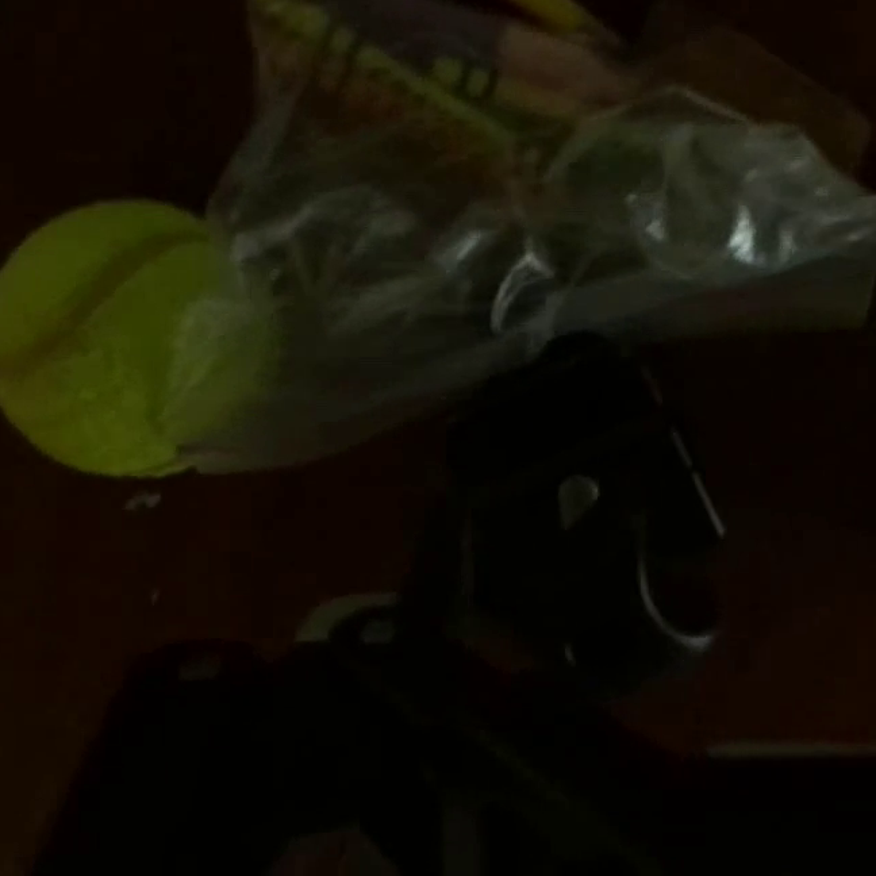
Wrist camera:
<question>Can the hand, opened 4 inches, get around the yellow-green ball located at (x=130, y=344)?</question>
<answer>Yes.</answer>
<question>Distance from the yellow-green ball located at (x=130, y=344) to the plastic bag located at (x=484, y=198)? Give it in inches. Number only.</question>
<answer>3.3</answer>
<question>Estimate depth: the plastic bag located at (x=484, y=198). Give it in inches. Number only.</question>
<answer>8.0</answer>
